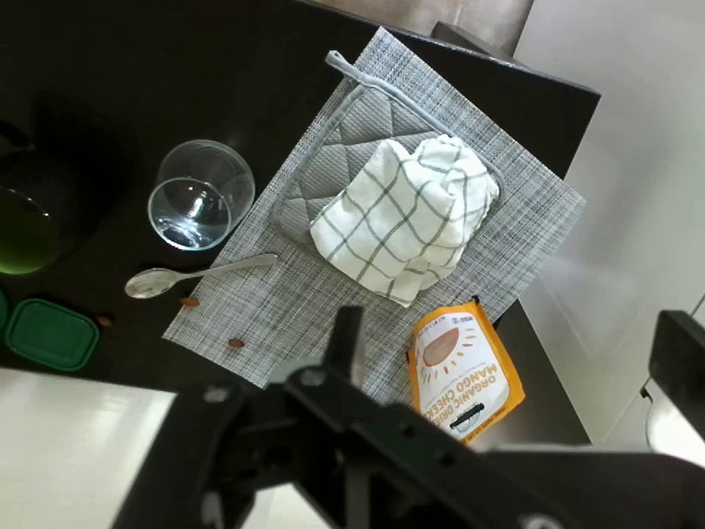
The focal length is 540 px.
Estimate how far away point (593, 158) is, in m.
0.78
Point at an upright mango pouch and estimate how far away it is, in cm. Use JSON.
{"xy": [468, 374], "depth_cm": 58.0}
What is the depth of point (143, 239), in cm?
59.6
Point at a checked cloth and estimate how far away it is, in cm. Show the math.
Position in the image: (405, 216)
Edge pixels: (352, 278), (469, 147)
Apparent size = sqrt((469 - 352)^2 + (278 - 147)^2) = 176 px
Actual size ≈ 18.5 cm
Depth = focal length * actual size / apparent size = 540 * 18.5 / 176 = 56.8 cm
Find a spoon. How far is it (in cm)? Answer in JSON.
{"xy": [158, 282], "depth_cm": 61.1}
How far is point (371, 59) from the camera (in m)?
0.52
